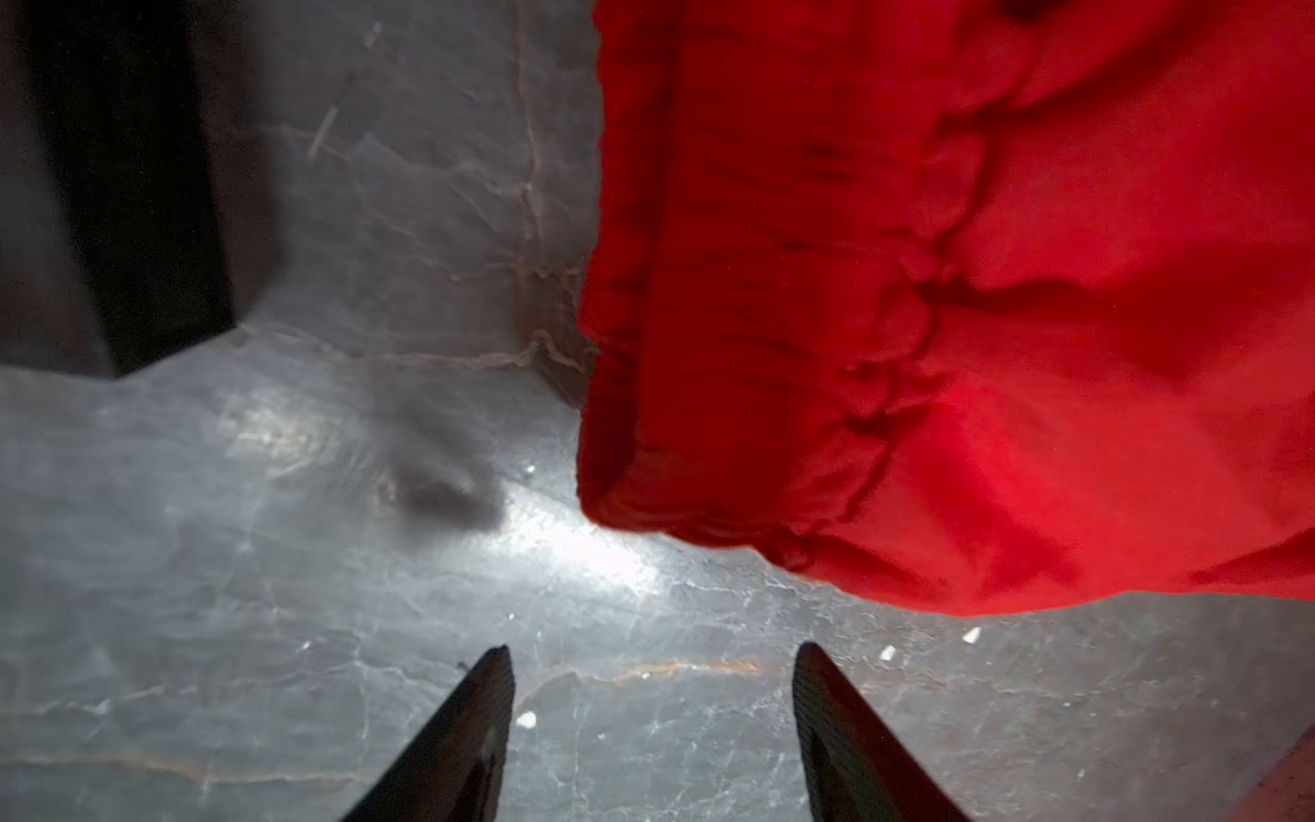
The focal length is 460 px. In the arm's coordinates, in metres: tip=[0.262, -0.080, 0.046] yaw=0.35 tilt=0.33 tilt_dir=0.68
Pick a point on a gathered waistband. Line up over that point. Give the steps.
Gathered waistband: at (911, 299)
Where the gripper would land: (604, 550)
Offset right in the picture ≈ 0.039 m
Offset up in the picture ≈ 0.070 m
Picture right, in the arm's axes = (cos(yaw), sin(yaw)) = (cos(0.35), sin(0.35)) = (0.939, 0.343)
Picture up, in the arm's axes = (-sin(yaw), cos(yaw)) = (-0.343, 0.939)
Move = offset right · picture right + offset up · picture up = 0.039 · (0.939, 0.343) + 0.070 · (-0.343, 0.939) = (0.013, 0.079) m
New position = tip + move = (0.262, -0.080) + (0.013, 0.079) = (0.275, -0.001) m
Length of the move = √(0.013² + 0.079²) = 0.080 m
Lined up before the move (within 0.02 m)? 0.080 ≥ 0.02, so no
